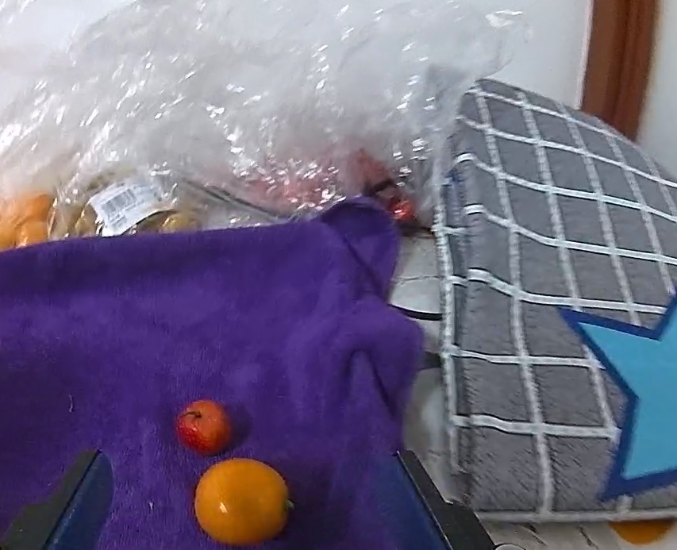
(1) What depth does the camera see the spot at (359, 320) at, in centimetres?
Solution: About 21.0 cm
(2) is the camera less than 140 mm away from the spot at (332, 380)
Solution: No
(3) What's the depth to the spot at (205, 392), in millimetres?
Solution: About 221 mm
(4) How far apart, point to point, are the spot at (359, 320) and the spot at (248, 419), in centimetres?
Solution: About 6.7 cm
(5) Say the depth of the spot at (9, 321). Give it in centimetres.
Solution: About 25.3 cm
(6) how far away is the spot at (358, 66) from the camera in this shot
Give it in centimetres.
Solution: About 26.7 cm
